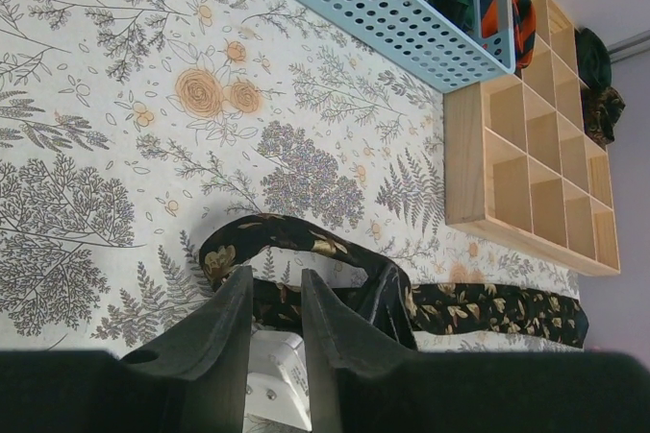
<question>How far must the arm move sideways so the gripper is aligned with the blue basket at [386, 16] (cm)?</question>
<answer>right by 10.0</answer>
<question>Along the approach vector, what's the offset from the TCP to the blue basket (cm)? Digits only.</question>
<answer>32.8</answer>
